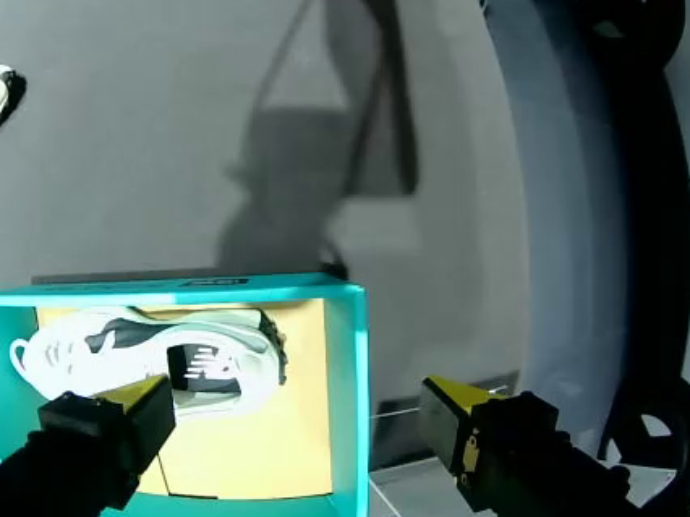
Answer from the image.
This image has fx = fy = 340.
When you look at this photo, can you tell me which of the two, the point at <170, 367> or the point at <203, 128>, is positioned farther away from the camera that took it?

point at <203, 128>

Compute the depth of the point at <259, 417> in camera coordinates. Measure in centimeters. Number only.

34.8

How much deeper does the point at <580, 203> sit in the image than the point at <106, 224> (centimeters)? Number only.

103.9

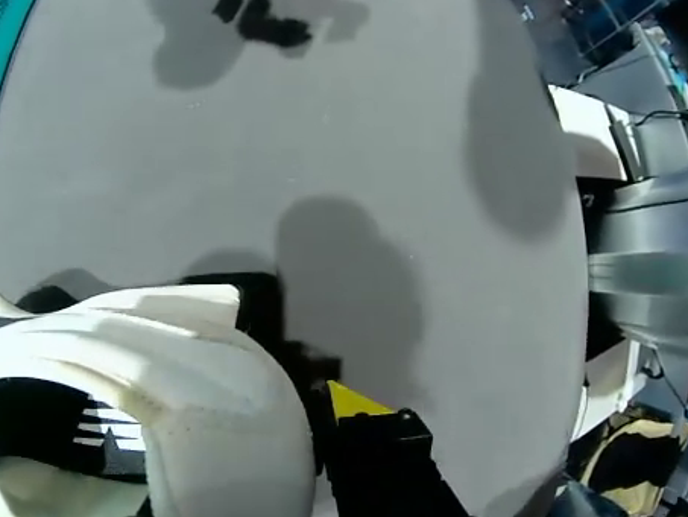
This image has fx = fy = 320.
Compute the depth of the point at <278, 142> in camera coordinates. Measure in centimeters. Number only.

21.6

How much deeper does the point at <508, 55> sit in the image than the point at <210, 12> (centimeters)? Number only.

5.0

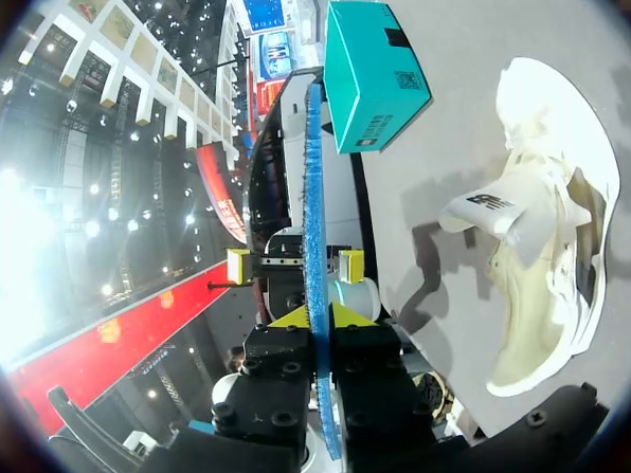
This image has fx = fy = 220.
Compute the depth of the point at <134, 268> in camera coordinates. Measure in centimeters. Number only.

381.3

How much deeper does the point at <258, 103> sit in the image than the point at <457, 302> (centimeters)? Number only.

504.1

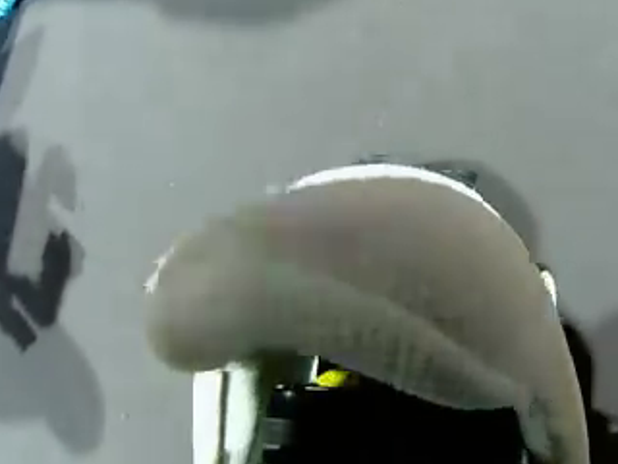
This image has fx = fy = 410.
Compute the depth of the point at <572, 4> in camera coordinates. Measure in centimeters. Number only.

13.8

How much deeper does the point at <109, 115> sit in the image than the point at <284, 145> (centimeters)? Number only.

4.7

